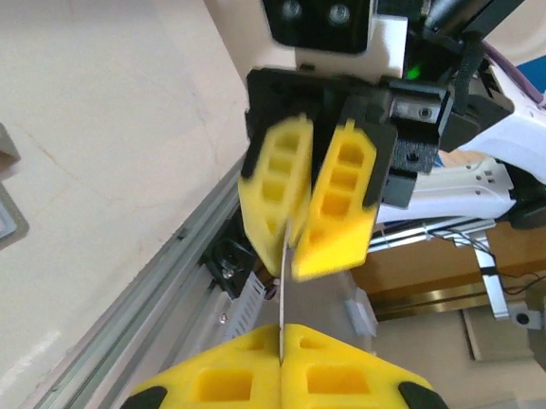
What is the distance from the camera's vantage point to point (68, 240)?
0.899 ft

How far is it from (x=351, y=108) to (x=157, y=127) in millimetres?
293

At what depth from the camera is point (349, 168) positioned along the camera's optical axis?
15.1cm

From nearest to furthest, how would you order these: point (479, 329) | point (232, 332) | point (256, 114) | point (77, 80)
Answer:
point (256, 114)
point (77, 80)
point (232, 332)
point (479, 329)

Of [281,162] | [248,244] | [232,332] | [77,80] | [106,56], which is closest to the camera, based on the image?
[281,162]

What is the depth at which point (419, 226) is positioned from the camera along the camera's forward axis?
0.68 metres

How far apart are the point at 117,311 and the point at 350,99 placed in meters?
0.24

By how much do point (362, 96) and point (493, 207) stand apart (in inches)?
13.42

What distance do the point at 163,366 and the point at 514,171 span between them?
1.392 feet

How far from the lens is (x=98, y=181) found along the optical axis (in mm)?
313

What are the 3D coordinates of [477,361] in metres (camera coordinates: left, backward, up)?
(-1.261, -2.263, -0.968)

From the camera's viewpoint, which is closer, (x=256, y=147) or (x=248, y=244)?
(x=256, y=147)

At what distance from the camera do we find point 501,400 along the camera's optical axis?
206.2 cm

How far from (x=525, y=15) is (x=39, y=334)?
2.213ft

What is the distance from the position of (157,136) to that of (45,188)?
5.94 inches

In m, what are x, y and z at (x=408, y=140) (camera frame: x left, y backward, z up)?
(-0.066, -0.180, 0.031)

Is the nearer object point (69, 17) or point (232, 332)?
point (69, 17)

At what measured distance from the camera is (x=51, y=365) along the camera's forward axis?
0.24 metres

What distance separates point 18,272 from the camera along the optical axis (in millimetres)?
237

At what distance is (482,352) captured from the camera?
2.28m

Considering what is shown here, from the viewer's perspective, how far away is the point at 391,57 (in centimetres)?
16.4

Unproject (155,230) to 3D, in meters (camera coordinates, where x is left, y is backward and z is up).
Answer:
(0.112, -0.359, -0.025)

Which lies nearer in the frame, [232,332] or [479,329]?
[232,332]
